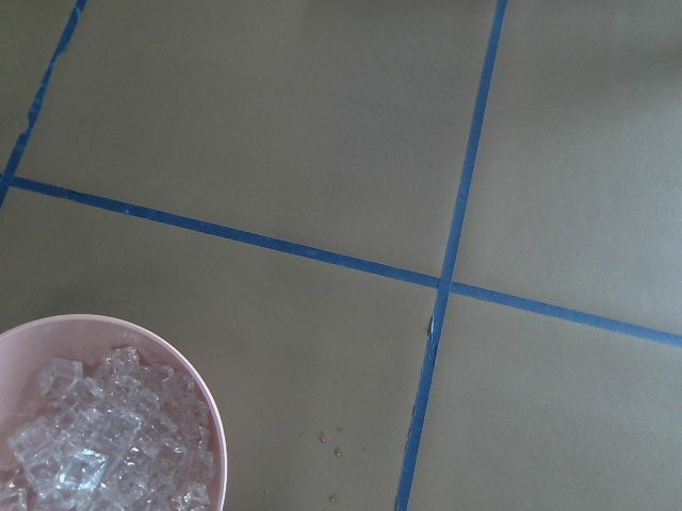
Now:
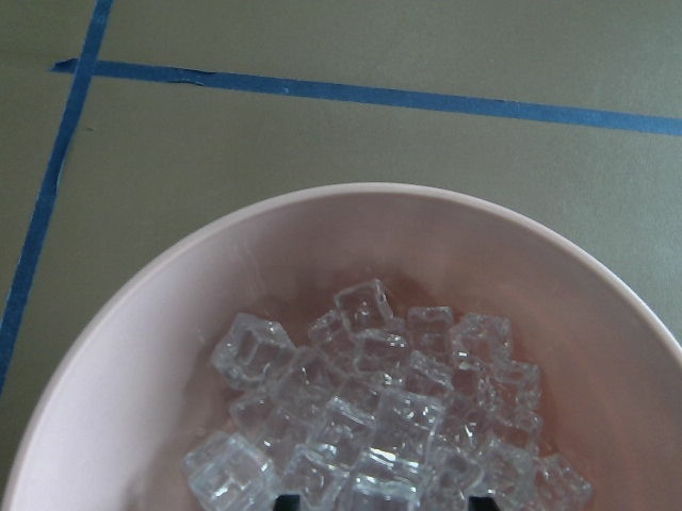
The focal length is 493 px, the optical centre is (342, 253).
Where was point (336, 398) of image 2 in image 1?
[93, 408]
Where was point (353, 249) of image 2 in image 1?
[106, 334]
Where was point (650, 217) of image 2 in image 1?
[329, 320]
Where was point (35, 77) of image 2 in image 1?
out of view
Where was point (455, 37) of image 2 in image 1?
[240, 188]
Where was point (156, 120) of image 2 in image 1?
[43, 221]
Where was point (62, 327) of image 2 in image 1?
out of view
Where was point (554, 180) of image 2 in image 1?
[277, 290]
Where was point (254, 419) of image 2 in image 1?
[51, 413]
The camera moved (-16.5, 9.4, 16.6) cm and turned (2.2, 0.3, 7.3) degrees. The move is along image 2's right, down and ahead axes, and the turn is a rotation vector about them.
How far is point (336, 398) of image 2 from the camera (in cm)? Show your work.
Same point in image 1: (93, 408)
Lens distortion: small
Corrected for the turn = (93, 408) rotated by (-2.2, -0.3, -7.3) degrees = (110, 461)
Disparity in x = 110 - 336 = -226 px
Pixels from centre = 110 - 342 = -232 px
Depth = (focal length * move right - pixels from centre * move ahead) / disparity = (493 * (-16.5) - (-232) * 16.6) / (-226) = (-8134.5 - (-3851.2)) / (-226) = -4283.3 / (-226) = 19.0 cm
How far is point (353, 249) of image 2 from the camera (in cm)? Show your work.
Same point in image 1: (106, 334)
Lens distortion: small
Corrected for the turn = (106, 334) rotated by (-2.2, -0.3, -7.3) degrees = (114, 384)
Disparity in x = 114 - 353 = -239 px
Pixels from centre = 114 - 342 = -228 px
Depth = (focal length * move right - pixels from centre * move ahead) / disparity = (493 * (-16.5) - (-228) * 16.6) / (-239) = (-8134.5 - (-3784.8)) / (-239) = -4349.7 / (-239) = 18.2 cm
